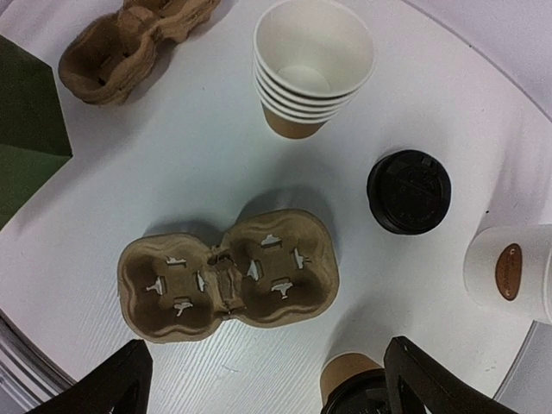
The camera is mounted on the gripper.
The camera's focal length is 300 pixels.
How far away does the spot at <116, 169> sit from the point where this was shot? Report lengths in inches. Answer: 12.2 in
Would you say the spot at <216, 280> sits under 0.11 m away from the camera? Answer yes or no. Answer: no
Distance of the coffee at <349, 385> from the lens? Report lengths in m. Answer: 0.210 m
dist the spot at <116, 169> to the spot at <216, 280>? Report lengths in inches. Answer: 7.0 in
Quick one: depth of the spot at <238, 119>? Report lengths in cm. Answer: 32.0 cm
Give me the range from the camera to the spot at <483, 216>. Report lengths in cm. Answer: 31.8 cm
